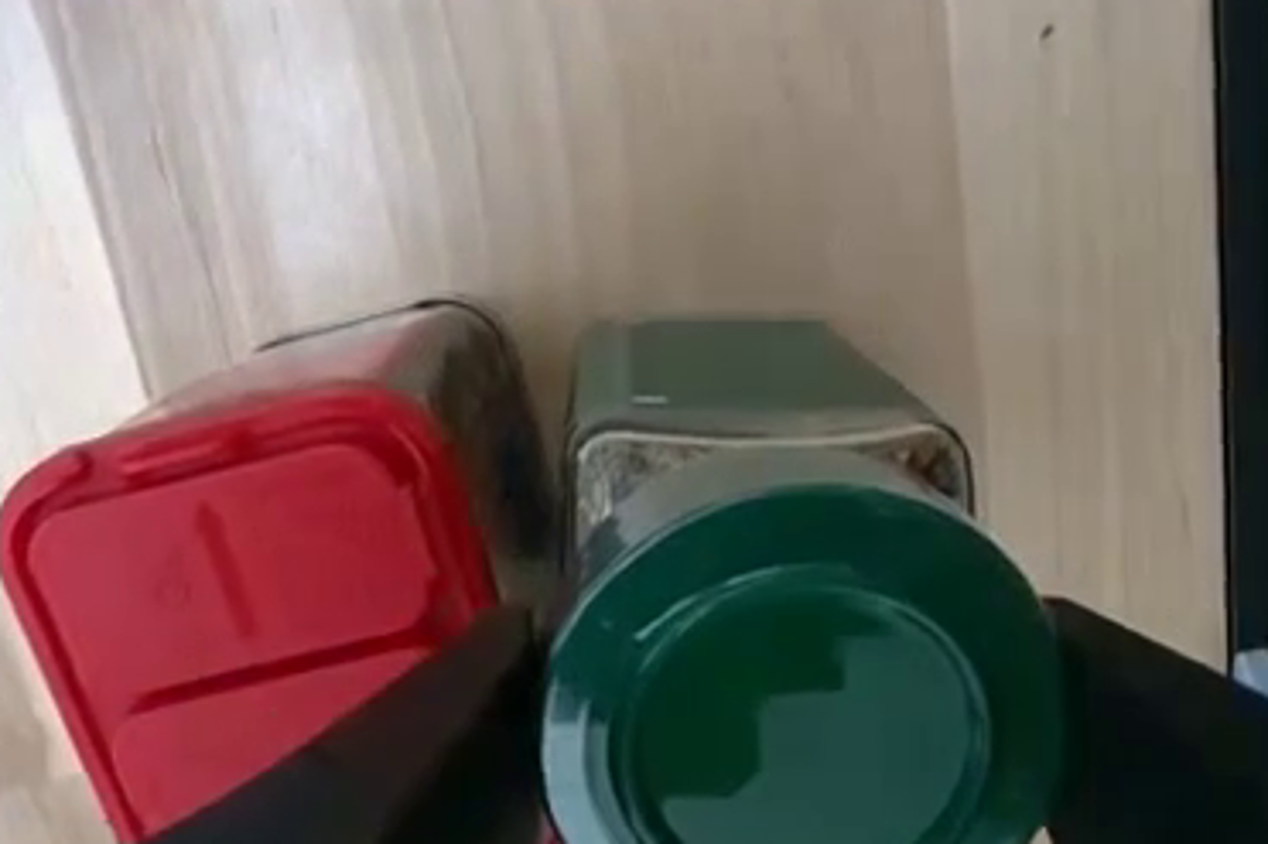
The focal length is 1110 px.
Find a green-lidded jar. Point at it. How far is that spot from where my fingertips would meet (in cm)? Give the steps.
Where the fingertips would meet: at (771, 663), depth ≈ 11.0 cm
Green-lidded jar: at (801, 691), depth ≈ 8.6 cm
Forward = object depth - fingertip depth = 8.6 - 11.0 = -2.4 cm
Right of the fingertips ≈ 0.0 cm
Down from the fingertips ≈ -0.2 cm
Distance = √(forward² + right² + down²) = √((-2.4)² + 0.0² + (-0.2)²) = 2.4 cm
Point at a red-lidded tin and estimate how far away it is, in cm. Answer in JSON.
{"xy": [261, 545], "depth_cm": 10.8}
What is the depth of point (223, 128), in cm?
17.4
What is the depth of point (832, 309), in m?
0.19
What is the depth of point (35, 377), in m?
0.18
